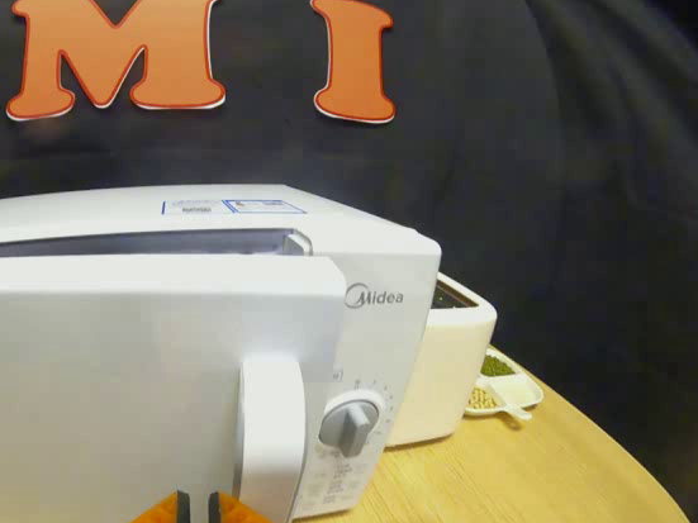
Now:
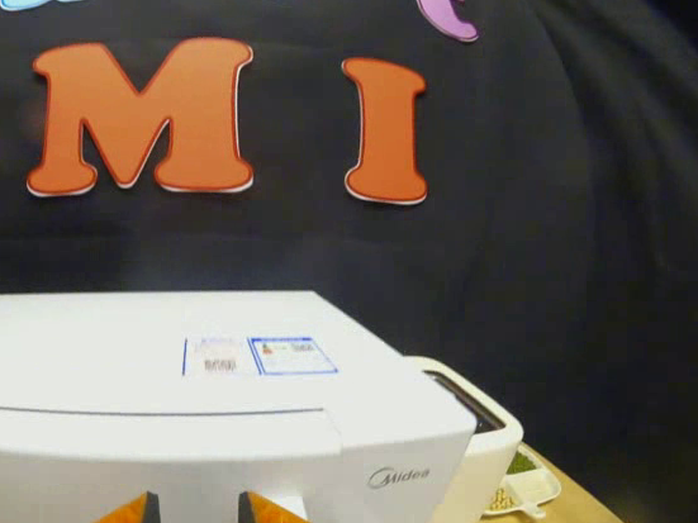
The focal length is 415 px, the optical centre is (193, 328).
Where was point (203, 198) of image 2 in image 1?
[178, 115]
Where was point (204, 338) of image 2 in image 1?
[181, 200]
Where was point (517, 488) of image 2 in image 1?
[497, 389]
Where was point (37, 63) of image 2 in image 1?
[16, 7]
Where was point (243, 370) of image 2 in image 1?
[218, 211]
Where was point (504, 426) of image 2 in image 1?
[475, 305]
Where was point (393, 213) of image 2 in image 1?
[362, 130]
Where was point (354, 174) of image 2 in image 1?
[322, 94]
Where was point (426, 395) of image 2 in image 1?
[390, 226]
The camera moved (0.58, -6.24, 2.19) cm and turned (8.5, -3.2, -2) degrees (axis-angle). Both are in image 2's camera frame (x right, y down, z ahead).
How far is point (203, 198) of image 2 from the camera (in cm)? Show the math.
In image 1: (178, 115)
Lens distortion: too large to triangulate
Estimated depth ~ 57.8 cm
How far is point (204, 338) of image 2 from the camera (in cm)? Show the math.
In image 1: (181, 200)
Lens distortion: too large to triangulate
Estimated depth ~ 24.5 cm
